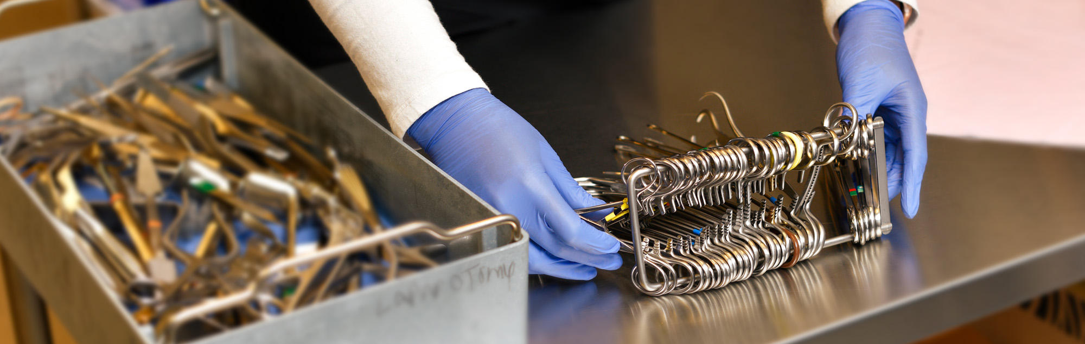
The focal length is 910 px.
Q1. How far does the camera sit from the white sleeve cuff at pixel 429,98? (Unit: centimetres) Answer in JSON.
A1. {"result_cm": 73.3}

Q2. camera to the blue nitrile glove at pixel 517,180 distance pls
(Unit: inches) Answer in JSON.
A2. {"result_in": 26.4}

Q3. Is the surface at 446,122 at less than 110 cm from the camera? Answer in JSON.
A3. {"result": true}

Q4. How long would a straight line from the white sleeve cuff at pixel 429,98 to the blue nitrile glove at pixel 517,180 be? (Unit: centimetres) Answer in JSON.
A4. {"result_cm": 11.7}

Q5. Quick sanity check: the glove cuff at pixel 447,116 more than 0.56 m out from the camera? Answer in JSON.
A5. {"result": true}

